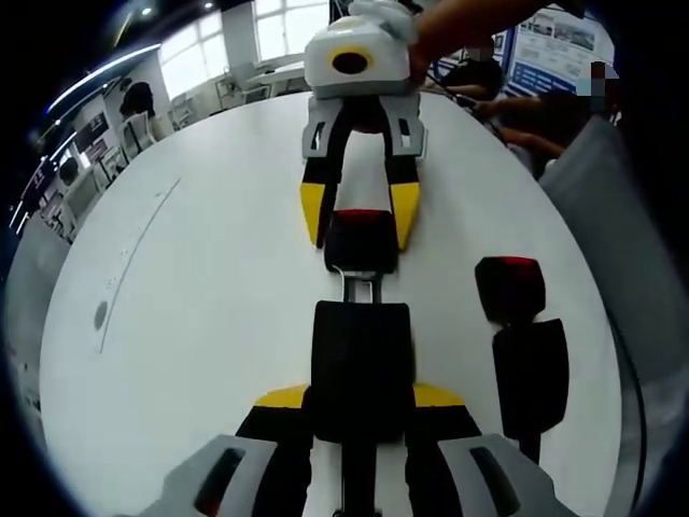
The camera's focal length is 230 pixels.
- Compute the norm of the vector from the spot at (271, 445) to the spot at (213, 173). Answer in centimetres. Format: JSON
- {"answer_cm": 34.4}
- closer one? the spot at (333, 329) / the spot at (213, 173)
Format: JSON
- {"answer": "spot at (333, 329)"}
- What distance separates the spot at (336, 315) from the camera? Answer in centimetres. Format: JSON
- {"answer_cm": 11.1}
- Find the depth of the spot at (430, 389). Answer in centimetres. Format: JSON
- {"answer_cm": 9.3}
